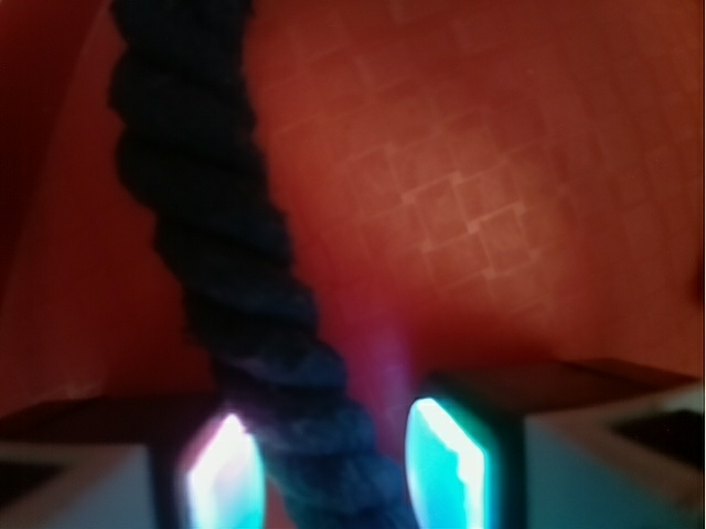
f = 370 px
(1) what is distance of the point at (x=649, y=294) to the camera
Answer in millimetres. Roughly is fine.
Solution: 68 mm
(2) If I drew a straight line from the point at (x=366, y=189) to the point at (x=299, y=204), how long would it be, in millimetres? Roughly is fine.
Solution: 13 mm
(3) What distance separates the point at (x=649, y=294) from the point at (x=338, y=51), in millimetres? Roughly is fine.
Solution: 77 mm
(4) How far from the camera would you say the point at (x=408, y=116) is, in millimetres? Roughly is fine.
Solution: 65 mm
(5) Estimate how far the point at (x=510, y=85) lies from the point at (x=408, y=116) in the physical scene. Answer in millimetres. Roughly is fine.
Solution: 20 mm
